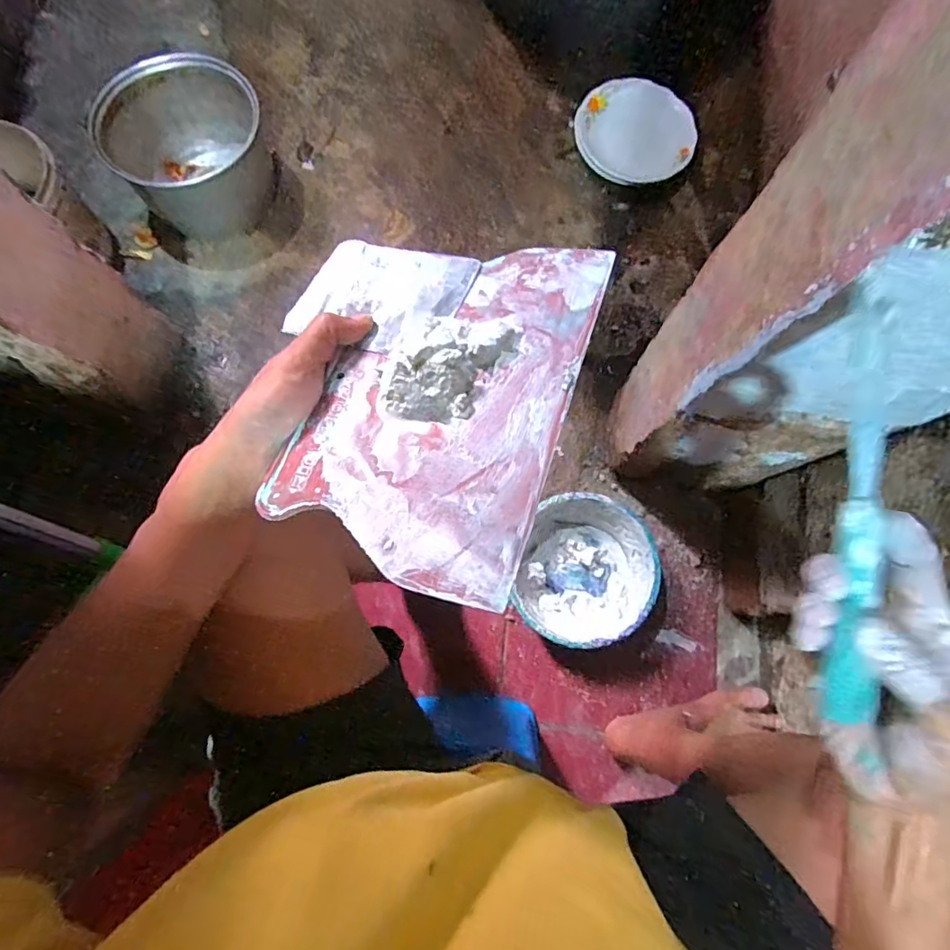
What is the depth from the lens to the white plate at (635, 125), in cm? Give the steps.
Edge pixels: (573, 131), (698, 131)
Actual size across the line of sight: about 21.9 cm
Apparent size = 698 - 573 = 125 px
Focal length: about 540 px
Distance from the camera = focal length * actual size / apparent size = 540 * 21.9 / 125 = 94.6 cm
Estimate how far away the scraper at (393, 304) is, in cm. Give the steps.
Edge pixels: (282, 331), (480, 264)
Actual size across the line of sight: about 12.7 cm
Apparent size = sqrt((480 - 282)^2 + (331 - 264)^2) = 209 px
Distance from the camera = focal length * actual size / apparent size = 540 * 12.7 / 209 = 32.8 cm
